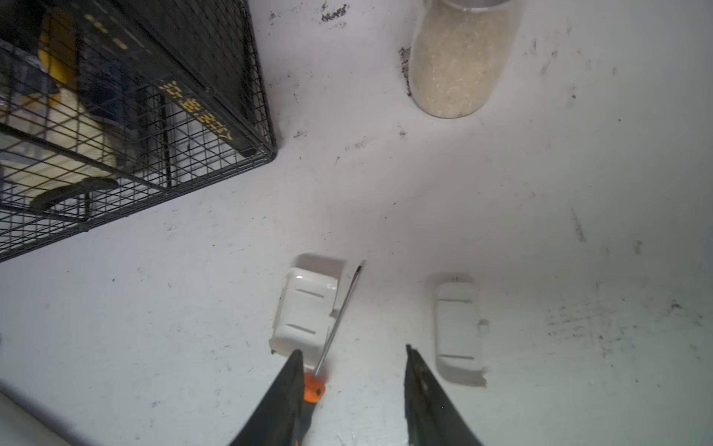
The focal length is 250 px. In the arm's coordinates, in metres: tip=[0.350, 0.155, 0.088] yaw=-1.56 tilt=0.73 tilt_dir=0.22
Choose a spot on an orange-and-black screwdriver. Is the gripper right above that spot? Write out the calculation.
Orange-and-black screwdriver: pixel (339, 309)
Spot straight below the gripper: (373, 328)
Error right in the picture: about -0.024 m
Error up in the picture: about 0.011 m
Picture right, in the arm's axes = (cos(yaw), sin(yaw)) = (cos(-1.56), sin(-1.56)) = (0.011, -1.000)
Picture up, in the arm's axes = (-sin(yaw), cos(yaw)) = (1.000, 0.011)
Move = error right * picture right + error up * picture up = -0.024 * (0.011, -1.000) + 0.011 * (1.000, 0.011) = (0.011, 0.024) m
Target = tip + move = (0.350, 0.155) + (0.011, 0.024) = (0.361, 0.179) m
Distance to move = sqrt(0.011^2 + 0.024^2) = 0.026 m
Lined up (within 0.02 m)? 0.026 >= 0.02, so no
